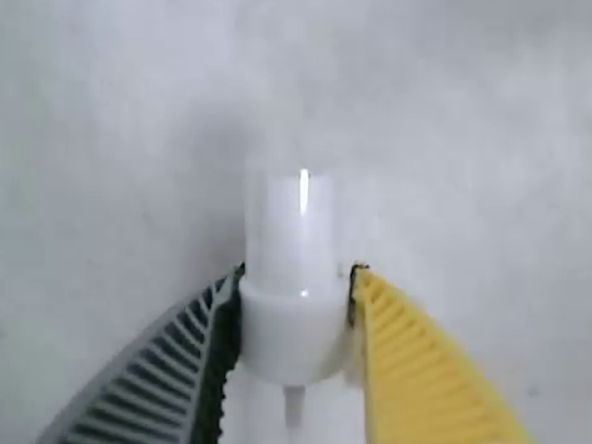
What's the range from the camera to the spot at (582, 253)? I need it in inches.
5.2in

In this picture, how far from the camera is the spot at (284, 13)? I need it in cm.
13.8cm

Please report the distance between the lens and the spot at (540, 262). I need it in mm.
134mm

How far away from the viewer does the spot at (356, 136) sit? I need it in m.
0.138m

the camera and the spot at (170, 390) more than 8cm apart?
yes

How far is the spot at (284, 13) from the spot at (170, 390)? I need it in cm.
9.2cm

